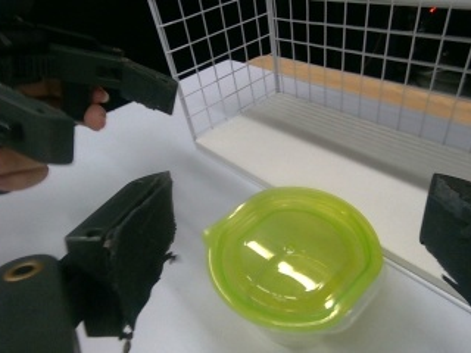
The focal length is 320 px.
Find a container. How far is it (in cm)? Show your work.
Pixel: (293, 261)
Endpoints: (233, 309), (362, 216)
Apparent size = √((362 − 233)² + (309 − 216)²) = 159 px
Real size ≈ 10.0 cm
Depth = focal length × real size ÷ apparent size = 320 × 10.0 ÷ 159 = 20.1 cm
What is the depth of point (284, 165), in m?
0.34
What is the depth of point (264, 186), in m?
0.33
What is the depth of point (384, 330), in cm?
21.4
